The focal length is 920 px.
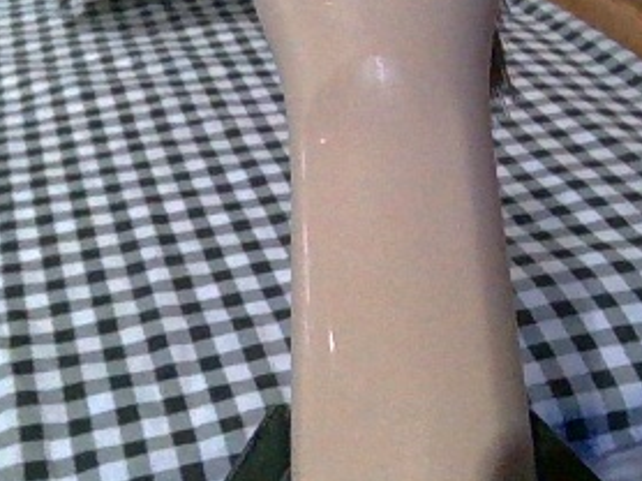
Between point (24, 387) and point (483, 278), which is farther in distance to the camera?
point (24, 387)

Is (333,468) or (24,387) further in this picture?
(24,387)

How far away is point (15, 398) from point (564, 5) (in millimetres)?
565

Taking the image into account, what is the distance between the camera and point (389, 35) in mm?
99

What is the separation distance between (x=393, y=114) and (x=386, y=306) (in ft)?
0.071

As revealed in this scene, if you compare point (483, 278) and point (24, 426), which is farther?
point (24, 426)

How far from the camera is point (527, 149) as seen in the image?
1.844ft

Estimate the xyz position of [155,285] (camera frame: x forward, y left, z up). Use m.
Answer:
(0.461, 0.083, -0.022)

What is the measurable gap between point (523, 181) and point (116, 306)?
0.784 ft

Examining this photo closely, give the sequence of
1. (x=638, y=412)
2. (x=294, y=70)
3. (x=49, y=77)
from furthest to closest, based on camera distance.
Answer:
1. (x=49, y=77)
2. (x=638, y=412)
3. (x=294, y=70)

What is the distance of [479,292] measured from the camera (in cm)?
8.7

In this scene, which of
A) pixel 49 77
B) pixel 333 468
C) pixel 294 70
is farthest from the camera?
pixel 49 77

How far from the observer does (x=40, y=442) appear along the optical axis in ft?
1.241

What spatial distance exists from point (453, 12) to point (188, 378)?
325 millimetres

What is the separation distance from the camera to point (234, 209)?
514 millimetres

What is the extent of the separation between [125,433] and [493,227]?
31.6 centimetres

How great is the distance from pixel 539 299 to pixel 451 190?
352 mm

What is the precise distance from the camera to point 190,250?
1.586 ft

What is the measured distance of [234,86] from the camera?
63.5cm

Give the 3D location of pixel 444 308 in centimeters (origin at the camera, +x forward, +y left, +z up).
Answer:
(8.5, -1.1, -0.6)

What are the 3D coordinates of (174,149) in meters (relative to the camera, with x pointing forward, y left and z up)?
(0.569, 0.091, 0.056)

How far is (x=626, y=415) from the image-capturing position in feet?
1.264

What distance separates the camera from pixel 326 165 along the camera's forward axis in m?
0.095
